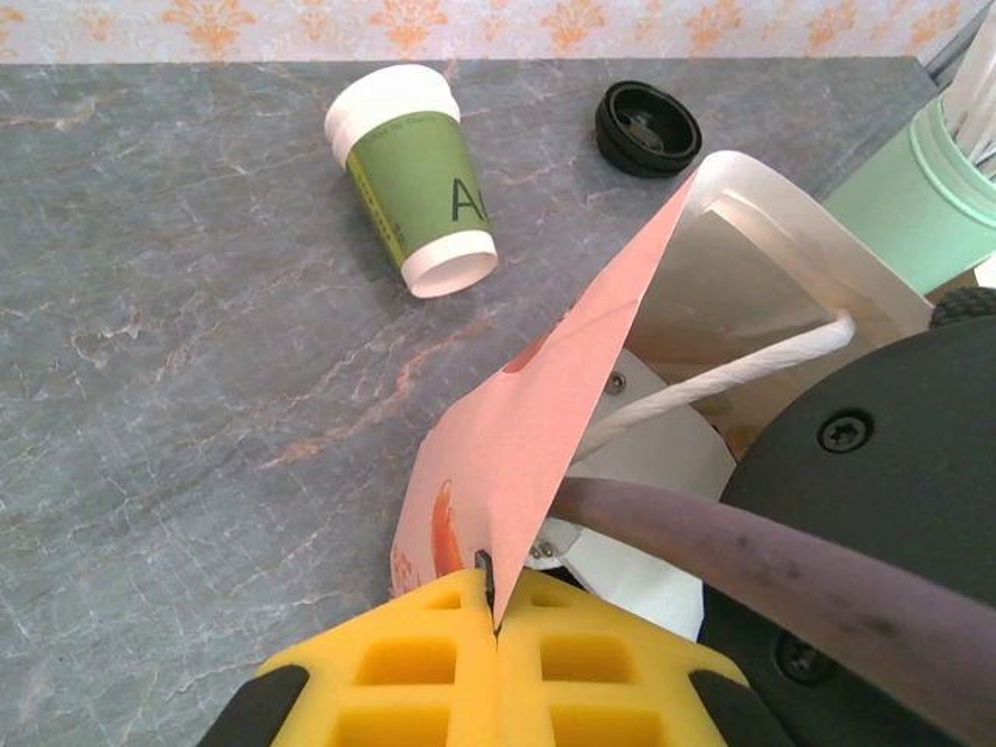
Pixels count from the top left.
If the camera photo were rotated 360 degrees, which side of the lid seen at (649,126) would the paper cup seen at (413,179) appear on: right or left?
left
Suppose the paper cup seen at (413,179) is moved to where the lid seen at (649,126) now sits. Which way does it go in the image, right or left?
right
